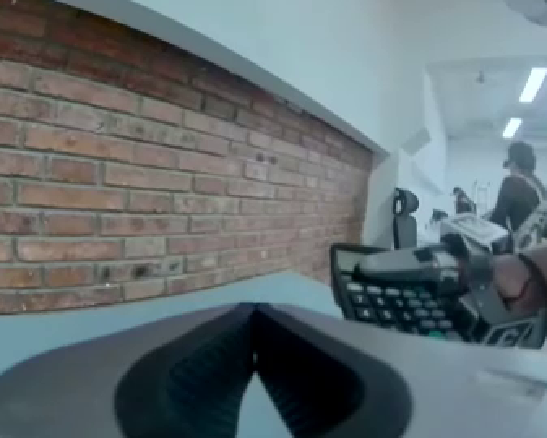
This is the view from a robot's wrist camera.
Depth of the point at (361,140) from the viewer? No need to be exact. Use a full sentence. The point at (361,140) has a depth from the camera of 1266 millimetres.
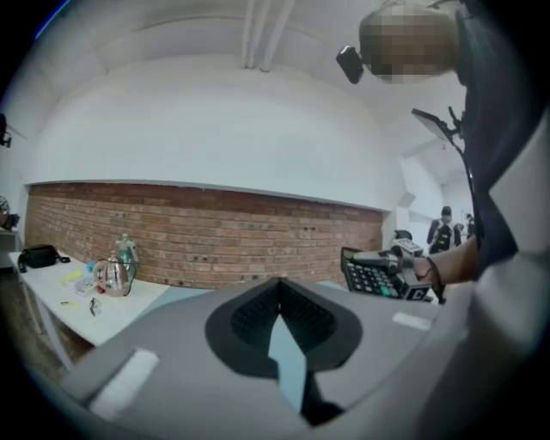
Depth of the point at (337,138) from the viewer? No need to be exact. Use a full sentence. The point at (337,138) has a depth from the camera of 1047 millimetres.
